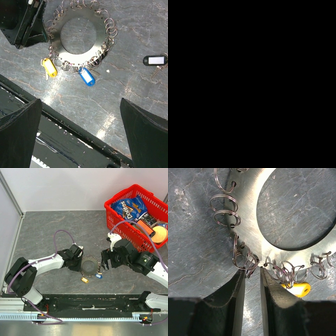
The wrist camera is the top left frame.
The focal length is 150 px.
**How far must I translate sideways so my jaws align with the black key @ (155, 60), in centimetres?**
right by 15.6 centimetres

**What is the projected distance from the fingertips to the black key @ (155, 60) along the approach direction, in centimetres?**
15.7 centimetres

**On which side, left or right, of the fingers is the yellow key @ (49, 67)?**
left

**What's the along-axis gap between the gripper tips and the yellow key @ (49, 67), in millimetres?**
182 millimetres

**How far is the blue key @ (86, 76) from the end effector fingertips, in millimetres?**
203 millimetres

